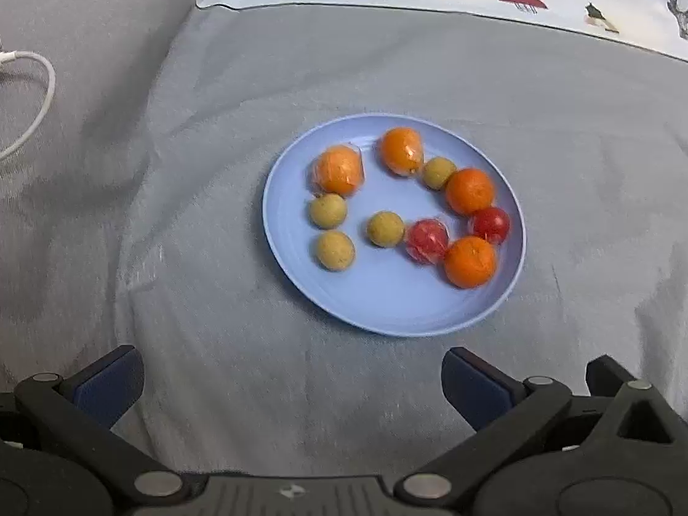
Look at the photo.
width of the blue plate at column 386, row 294?
Answer:
200 mm
what's the real distance the small yellow fruit at column 327, row 210 to the yellow-green fruit at column 386, row 230
Answer:
45 mm
Looking at this photo, what's the depth of the yellow-green fruit at column 386, row 230?
Answer:
324 mm
i need the depth for the blue plate at column 386, row 294
Answer:
314 mm
camera to the small yellow fruit at column 327, row 210 distance pls
Answer:
333 mm
